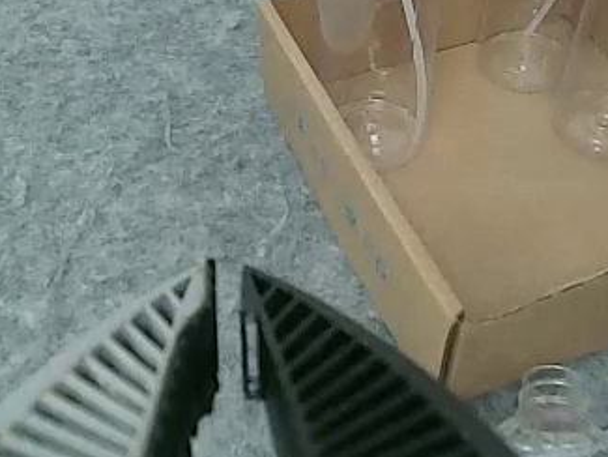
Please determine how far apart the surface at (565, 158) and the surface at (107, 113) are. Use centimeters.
22.6 centimeters

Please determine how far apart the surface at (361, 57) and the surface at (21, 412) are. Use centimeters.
28.5 centimeters

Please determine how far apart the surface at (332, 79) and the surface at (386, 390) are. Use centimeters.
28.4 centimeters

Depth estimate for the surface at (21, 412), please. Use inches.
3.8 inches

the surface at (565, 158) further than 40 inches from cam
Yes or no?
no

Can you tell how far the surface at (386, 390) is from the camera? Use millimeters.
103 millimeters

